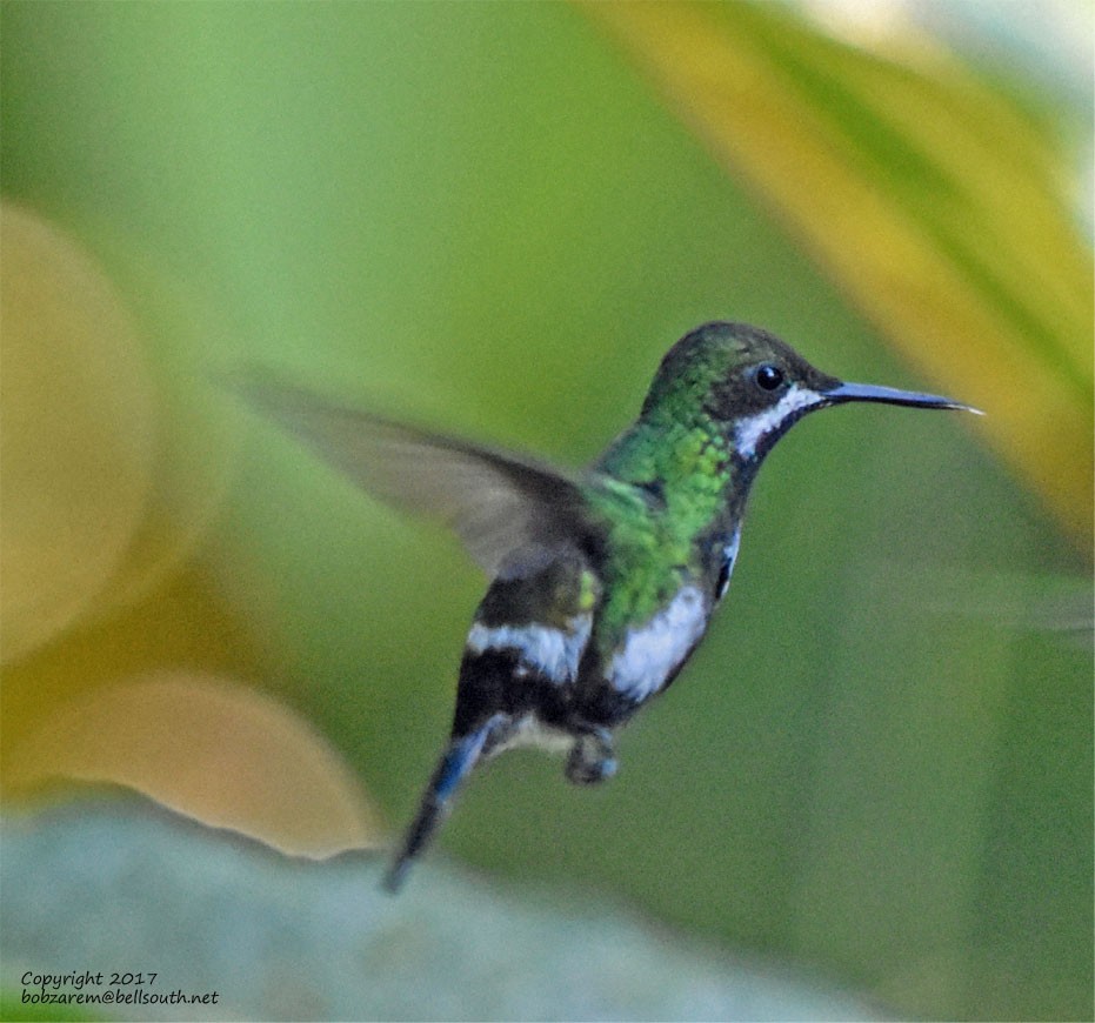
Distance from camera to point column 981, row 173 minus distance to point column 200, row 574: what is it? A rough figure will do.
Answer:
-4 centimeters.
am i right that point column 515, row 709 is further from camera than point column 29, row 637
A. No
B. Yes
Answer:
A.
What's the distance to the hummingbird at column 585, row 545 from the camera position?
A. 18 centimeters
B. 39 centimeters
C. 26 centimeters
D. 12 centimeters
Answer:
A.
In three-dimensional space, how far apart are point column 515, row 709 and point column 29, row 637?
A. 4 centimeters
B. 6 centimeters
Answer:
B.
